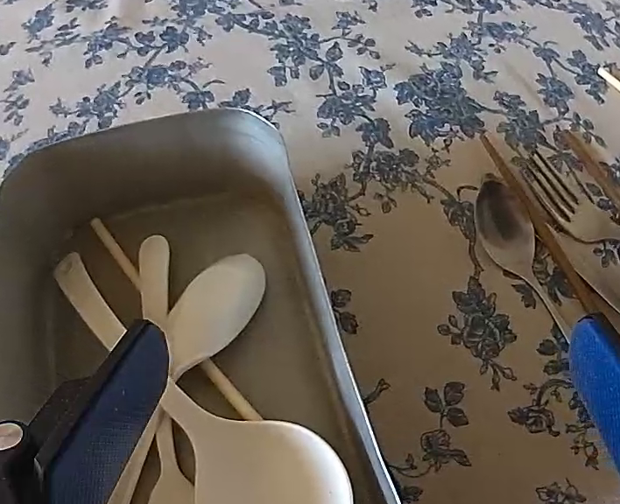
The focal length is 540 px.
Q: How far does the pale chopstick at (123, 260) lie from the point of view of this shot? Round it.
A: Its depth is about 23 centimeters.
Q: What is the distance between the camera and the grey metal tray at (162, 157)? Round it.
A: About 23 centimeters.
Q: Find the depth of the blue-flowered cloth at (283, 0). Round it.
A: About 36 centimeters.
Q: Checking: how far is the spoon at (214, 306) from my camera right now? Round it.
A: Estimated at 21 centimeters.
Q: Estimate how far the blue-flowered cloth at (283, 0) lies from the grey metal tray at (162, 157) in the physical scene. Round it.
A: It comes to 20 centimeters.
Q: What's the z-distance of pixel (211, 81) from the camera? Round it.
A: It's roughly 31 centimeters from the lens.
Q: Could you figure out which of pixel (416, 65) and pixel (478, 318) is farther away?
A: Pixel (416, 65) is further away.
